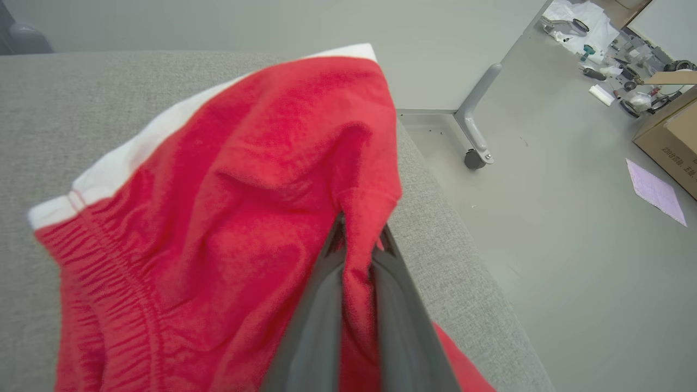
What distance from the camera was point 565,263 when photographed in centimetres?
76.1

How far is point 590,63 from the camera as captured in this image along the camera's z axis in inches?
63.77

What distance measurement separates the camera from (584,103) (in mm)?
1314

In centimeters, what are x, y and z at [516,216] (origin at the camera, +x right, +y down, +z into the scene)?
(51.6, 6.9, 81.5)

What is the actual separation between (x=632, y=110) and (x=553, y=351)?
5.225 feet

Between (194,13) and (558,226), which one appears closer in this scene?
(194,13)

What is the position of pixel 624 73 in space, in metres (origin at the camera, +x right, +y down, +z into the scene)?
(1.839, -0.803, 1.682)

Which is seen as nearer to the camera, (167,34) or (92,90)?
(92,90)

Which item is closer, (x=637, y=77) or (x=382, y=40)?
(x=382, y=40)

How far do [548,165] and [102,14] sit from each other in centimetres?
128.2

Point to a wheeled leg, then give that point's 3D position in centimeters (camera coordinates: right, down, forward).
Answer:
(474, 131), at (39.4, -19.6, 83.7)

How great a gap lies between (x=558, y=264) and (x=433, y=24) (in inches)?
28.86

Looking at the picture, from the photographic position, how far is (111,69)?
209 mm

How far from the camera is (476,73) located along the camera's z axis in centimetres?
75.2

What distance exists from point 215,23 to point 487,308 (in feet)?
1.896

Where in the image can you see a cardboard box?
(672, 147)

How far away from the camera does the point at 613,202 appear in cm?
94.5

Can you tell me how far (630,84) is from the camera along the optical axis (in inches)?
62.29

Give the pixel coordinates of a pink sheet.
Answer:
(656,191)

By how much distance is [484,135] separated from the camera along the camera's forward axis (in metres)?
0.973
